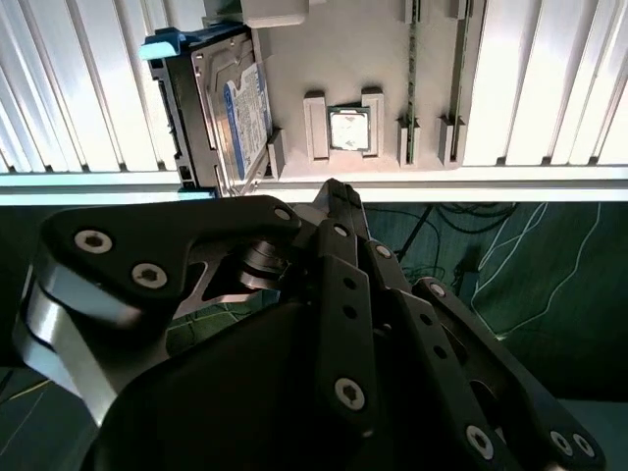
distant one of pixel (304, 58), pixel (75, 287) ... pixel (304, 58)
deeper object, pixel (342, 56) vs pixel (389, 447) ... pixel (342, 56)
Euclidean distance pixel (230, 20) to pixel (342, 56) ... 4in
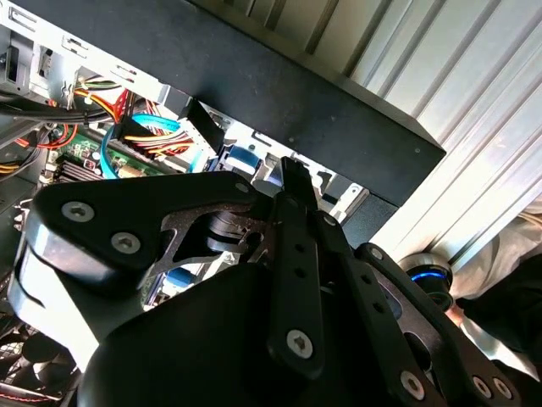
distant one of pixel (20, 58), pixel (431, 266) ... pixel (431, 266)
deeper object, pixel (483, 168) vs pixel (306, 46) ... pixel (483, 168)
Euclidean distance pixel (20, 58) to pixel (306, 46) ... 10in
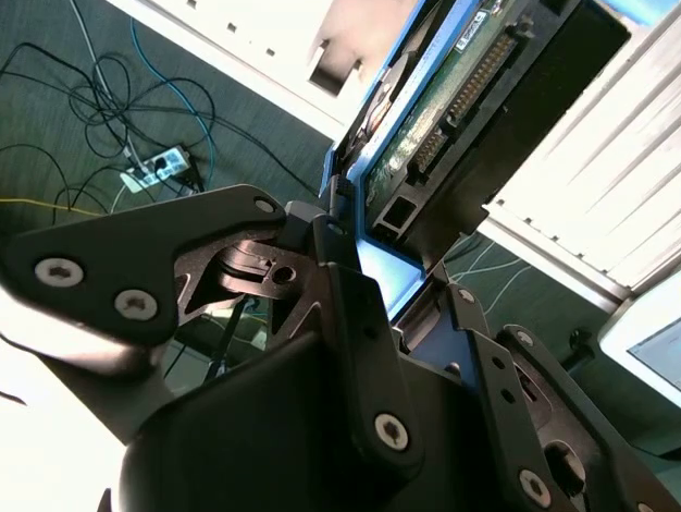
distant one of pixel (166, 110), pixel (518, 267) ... pixel (518, 267)
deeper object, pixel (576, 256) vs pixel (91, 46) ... pixel (91, 46)
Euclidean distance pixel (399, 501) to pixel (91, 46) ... 56in
